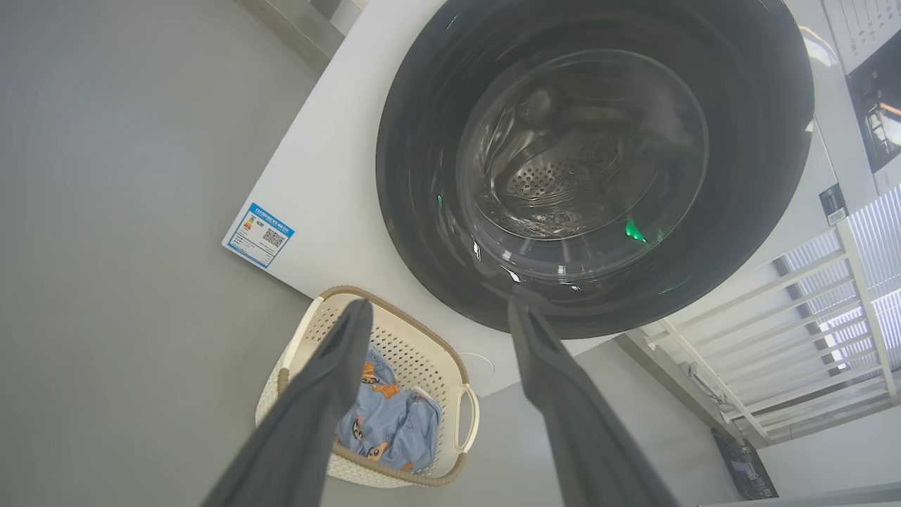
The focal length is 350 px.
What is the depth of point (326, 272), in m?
0.550
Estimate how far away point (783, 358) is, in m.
1.642
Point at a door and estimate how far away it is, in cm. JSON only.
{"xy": [422, 212], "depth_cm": 43.4}
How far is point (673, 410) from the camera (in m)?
1.592
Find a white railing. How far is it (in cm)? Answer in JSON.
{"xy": [809, 317], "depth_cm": 153.9}
